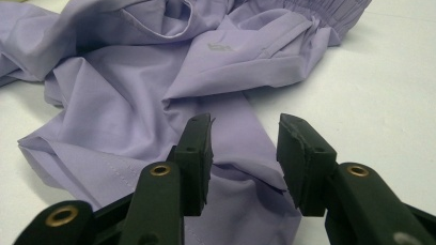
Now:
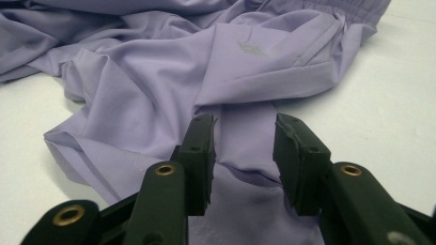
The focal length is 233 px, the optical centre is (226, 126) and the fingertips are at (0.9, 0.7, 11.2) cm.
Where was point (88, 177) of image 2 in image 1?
[62, 180]
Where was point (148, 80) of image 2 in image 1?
[125, 82]
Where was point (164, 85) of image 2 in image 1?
[141, 85]
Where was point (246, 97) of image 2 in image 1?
[212, 89]
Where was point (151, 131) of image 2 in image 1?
[128, 132]
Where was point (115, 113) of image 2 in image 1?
[92, 117]
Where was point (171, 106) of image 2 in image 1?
[148, 106]
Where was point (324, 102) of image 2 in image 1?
[294, 95]
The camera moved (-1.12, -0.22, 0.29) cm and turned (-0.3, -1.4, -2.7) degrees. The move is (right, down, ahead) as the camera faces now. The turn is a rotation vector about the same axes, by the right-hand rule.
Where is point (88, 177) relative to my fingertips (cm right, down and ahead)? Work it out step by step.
In image 1: (62, 180)
Lens distortion: small
Without the rotation = (62, 180) rotated by (0.3, 1.4, 2.7) degrees = (68, 170)
Disparity in x = 68 - 88 = -20 px
Pixels from centre = 68 - 226 = -158 px
Depth = (focal length * move right - pixels from centre * move ahead) / disparity = (233 * (-1.12) - (-158) * 0.29) / (-20) = (-260.96 - (-45.82)) / (-20) = -215.14 / (-20) = 10.8 cm
Right of the camera = (x - centre x) * depth / focal length = (88 - 226) * 10.8 / 233 = -6.4 cm
Down from the camera = (y - centre y) * depth / focal length = (177 - 126) * 10.8 / 233 = 2.4 cm
From the fingertips = (right, down, depth) - fingertips = (-6.4, 2.4, 10.8) - (0.9, 0.7, 11.2) = (-7.3, 1.7, -0.4) cm
Between the fingers? no
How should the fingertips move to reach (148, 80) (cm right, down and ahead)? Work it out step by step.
In image 1: (125, 82)
Lens distortion: small
Without the rotation = (125, 82) rotated by (0.3, 1.4, 2.7) degrees = (134, 77)
Disparity in x = 134 - 148 = -14 px
Pixels from centre = 134 - 226 = -92 px
Depth = (focal length * move right - pixels from centre * move ahead) / disparity = (233 * (-1.12) - (-92) * 0.29) / (-14) = (-260.96 - (-26.68)) / (-14) = -234.28 / (-14) = 16.7 cm
Right of the camera = (x - centre x) * depth / focal length = (148 - 226) * 16.7 / 233 = -5.6 cm
Down from the camera = (y - centre y) * depth / focal length = (80 - 126) * 16.7 / 233 = -3.3 cm
From the fingertips = (right, down, depth) - fingertips = (-5.6, -3.3, 16.7) - (0.9, 0.7, 11.2) = (-6.5, -4.0, 5.5) cm
Between the fingers? no
